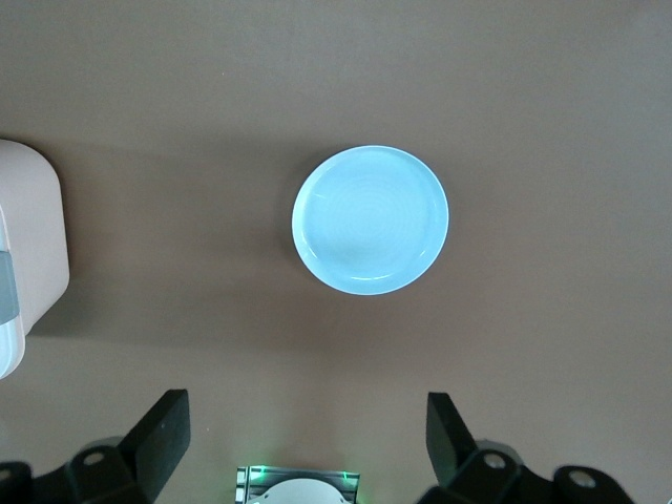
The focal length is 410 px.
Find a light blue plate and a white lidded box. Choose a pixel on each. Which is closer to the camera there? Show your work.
Light blue plate: at (371, 219), depth ≈ 49.1 cm
White lidded box: at (26, 263), depth ≈ 38.7 cm
Comparison: 38.7 < 49.1
Answer: white lidded box
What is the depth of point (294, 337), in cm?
55.5
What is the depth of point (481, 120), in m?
0.455
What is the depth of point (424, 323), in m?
0.557
